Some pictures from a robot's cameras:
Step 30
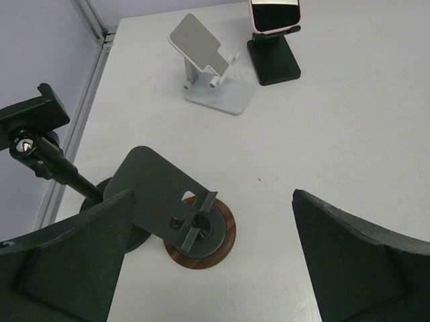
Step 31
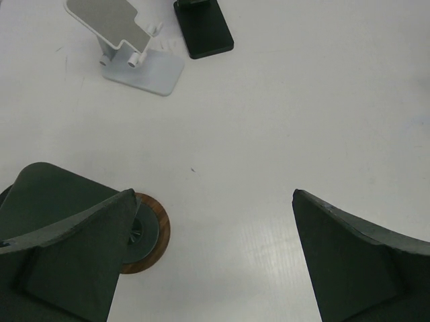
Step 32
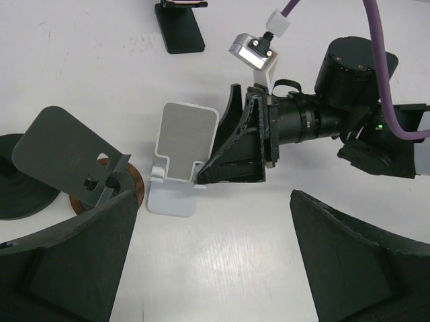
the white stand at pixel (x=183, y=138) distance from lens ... 11.7 in
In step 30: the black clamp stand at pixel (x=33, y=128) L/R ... left
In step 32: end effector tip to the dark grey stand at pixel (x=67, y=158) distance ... 6.9 in
